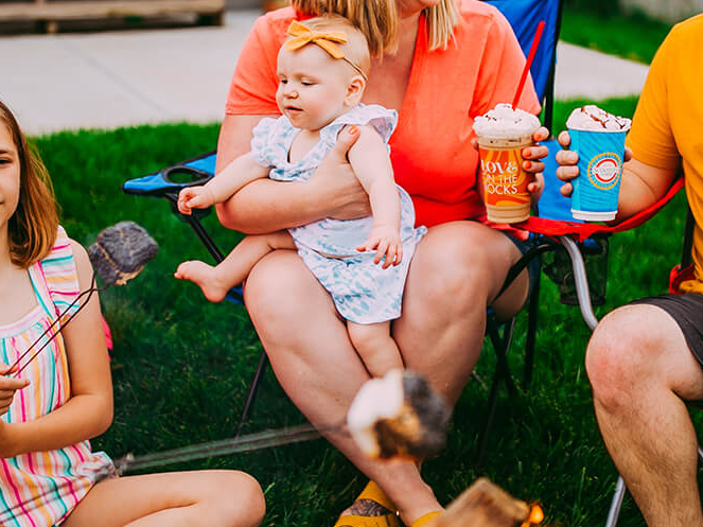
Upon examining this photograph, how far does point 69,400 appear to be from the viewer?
86.5 inches

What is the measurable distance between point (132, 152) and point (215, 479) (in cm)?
245

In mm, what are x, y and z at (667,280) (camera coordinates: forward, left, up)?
(3717, -990, -53)

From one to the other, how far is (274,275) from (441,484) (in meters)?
0.64

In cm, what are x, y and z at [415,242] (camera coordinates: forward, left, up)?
(250, -13, 4)

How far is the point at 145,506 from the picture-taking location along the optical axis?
224 cm

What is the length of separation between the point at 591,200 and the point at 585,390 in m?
0.92

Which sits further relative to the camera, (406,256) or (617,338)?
(406,256)

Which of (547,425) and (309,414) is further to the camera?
(547,425)

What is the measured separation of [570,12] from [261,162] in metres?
6.83

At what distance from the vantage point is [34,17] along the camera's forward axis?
7.26 meters

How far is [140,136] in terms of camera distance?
4663 mm

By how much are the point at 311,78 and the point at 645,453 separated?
961mm

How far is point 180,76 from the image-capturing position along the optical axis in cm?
595

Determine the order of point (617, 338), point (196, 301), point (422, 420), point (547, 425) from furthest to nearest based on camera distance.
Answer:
point (196, 301) → point (547, 425) → point (617, 338) → point (422, 420)

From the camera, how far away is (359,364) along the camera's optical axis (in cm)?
239

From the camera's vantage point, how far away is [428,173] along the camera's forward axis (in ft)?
8.42

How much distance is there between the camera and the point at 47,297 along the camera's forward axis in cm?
221

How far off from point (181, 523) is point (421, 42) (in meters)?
1.12

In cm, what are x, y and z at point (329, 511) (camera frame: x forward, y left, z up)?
(263, 5, -54)

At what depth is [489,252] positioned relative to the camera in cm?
246

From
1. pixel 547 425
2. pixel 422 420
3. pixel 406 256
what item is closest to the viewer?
pixel 422 420

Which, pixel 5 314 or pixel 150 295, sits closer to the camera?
pixel 5 314
